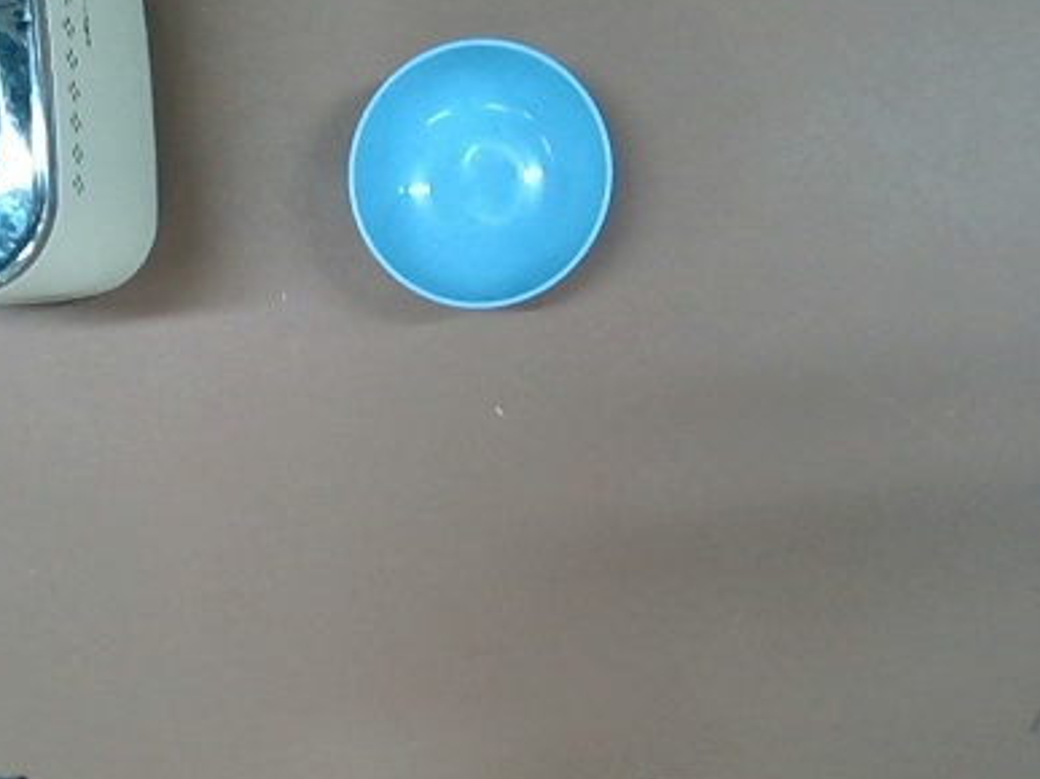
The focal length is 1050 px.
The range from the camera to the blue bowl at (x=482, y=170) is 0.568 meters.
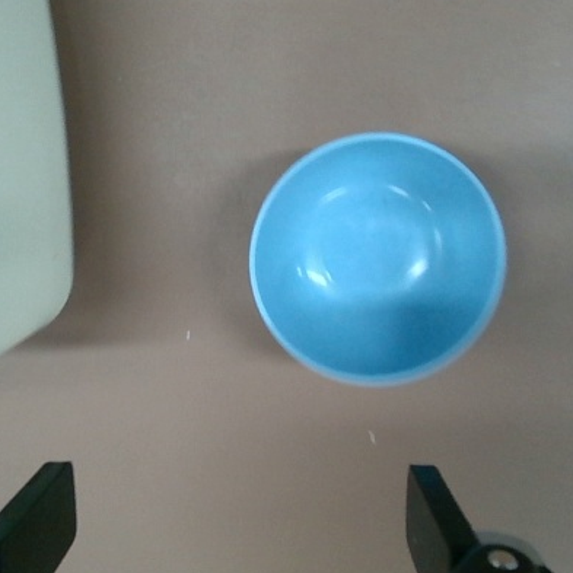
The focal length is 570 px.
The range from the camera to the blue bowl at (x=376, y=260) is 0.338 meters.
